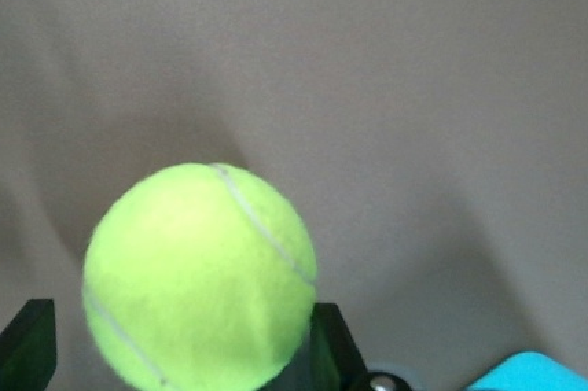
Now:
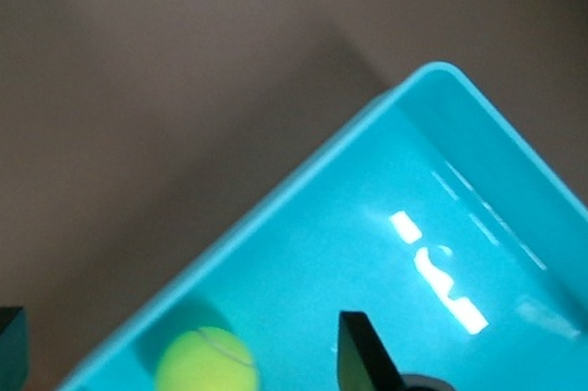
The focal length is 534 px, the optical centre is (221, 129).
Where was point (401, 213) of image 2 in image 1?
out of view
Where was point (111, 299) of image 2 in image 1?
out of view
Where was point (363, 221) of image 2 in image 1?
out of view
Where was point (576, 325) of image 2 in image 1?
out of view
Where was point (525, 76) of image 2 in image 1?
out of view
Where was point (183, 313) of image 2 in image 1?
out of view
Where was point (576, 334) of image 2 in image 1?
out of view
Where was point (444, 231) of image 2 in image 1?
out of view
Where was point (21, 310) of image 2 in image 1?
on the gripper
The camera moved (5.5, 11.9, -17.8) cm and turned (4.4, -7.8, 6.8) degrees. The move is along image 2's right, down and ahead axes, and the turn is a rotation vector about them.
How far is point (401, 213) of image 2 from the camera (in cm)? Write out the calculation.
Match in image 1: out of view, so can't triangulate
Estimated depth: about 35.6 cm
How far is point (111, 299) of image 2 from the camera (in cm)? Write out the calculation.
Match in image 1: out of view, so can't triangulate
Estimated depth: about 35.7 cm
